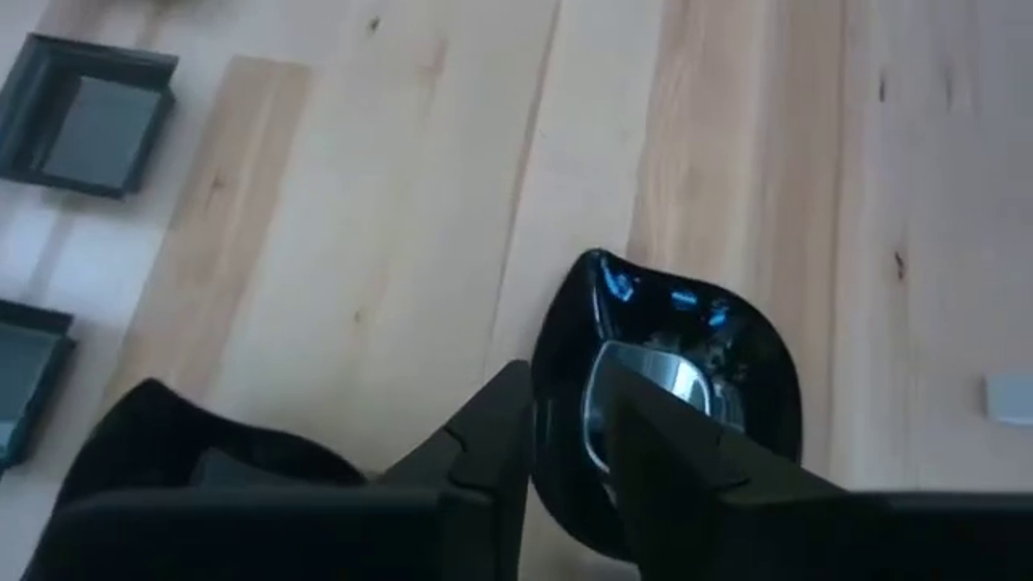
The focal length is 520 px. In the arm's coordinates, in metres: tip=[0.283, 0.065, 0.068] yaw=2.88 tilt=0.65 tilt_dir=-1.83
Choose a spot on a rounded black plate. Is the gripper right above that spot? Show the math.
Rounded black plate: at (714, 375)
Going straight down, the gripper lands at: (552, 403)
Error right in the image ≈ 0.052 m
Error up in the image ≈ 0.009 m
Image right, in the arm's axes = (cos(yaw), sin(yaw)) = (cos(2.88), sin(2.88)) = (-0.966, 0.259)
Image up, in the arm's axes = (-sin(yaw), cos(yaw)) = (-0.259, -0.966)
Move = error right × image right + error up × image up = 0.052 × (-0.966, 0.259) + 0.009 × (-0.259, -0.966) = (-0.053, 0.005) m
Goal = tip + move = (0.283, 0.065) + (-0.053, 0.005) = (0.230, 0.070) m
Distance to move = √((-0.053)² + 0.005²) = 0.053 m
Lined up (within 0.02 m)? 0.053 ≥ 0.02, so no
